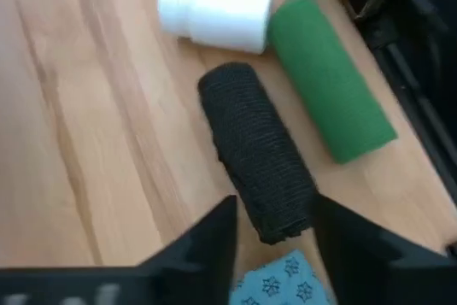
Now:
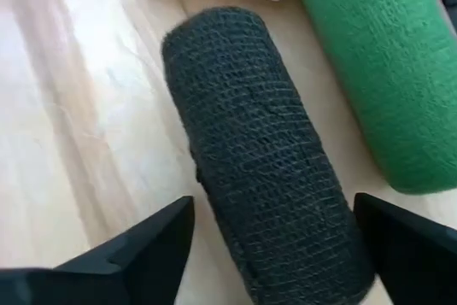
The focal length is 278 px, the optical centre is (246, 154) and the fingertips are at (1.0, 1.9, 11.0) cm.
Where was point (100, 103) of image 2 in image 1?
[155, 123]
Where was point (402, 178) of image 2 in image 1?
[339, 156]
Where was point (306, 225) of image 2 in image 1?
[283, 174]
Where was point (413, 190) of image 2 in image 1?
[346, 161]
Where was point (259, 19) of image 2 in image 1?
[251, 67]
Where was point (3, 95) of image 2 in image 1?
[97, 121]
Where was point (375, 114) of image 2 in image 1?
[320, 117]
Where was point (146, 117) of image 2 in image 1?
[183, 130]
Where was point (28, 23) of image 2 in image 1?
[112, 79]
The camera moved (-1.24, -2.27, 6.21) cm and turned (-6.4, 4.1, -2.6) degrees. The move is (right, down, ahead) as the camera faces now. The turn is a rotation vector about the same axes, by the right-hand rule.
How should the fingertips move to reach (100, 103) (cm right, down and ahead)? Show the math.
Same point in image 1: (155, 123)
Lens distortion: small
With the camera's turn undone = (155, 123) rotated by (6.4, -4.1, 2.6) degrees = (133, 85)
Disparity in x = 133 - 100 = 33 px
Pixels from centre = 133 - 246 = -113 px
Depth = (focal length × move right - pixels from centre × move ahead) / disparity = (278 × (-1.24) - (-113) × 6.21) / 33 = (-344.72 - (-701.73)) / 33 = 357.01 / 33 = 10.8 cm
Right of the camera = (x - centre x) × depth / focal length = (100 - 246) × 10.8 / 278 = -5.7 cm
Down from the camera = (y - centre y) × depth / focal length = (103 - 154) × 10.8 / 278 = -2.0 cm
From the fingertips = (right, down, depth) - fingertips = (-5.7, -2.0, 10.8) - (1.0, 1.9, 11.0) = (-6.7, -3.9, -0.2) cm
Between the fingers? no
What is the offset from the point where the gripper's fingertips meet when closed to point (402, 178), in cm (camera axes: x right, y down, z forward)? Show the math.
Same point in image 1: (339, 156)
Lens distortion: small
With the camera's turn undone = (339, 156) rotated by (6.4, -4.1, 2.6) degrees = (318, 129)
Disparity in x = 318 - 402 = -84 px
Pixels from centre = 318 - 246 = 72 px
Depth = (focal length × move right - pixels from centre × move ahead) / disparity = (278 × (-1.24) - 72 × 6.21) / (-84) = (-344.72 - 447.12) / (-84) = -791.84 / (-84) = 9.4 cm
Right of the camera = (x - centre x) × depth / focal length = (402 - 246) × 9.4 / 278 = 5.3 cm
Down from the camera = (y - centre y) × depth / focal length = (178 - 154) × 9.4 / 278 = 0.8 cm
From the fingertips = (right, down, depth) - fingertips = (5.3, 0.8, 9.4) - (1.0, 1.9, 11.0) = (4.3, -1.1, -1.6) cm
Between the fingers? maybe
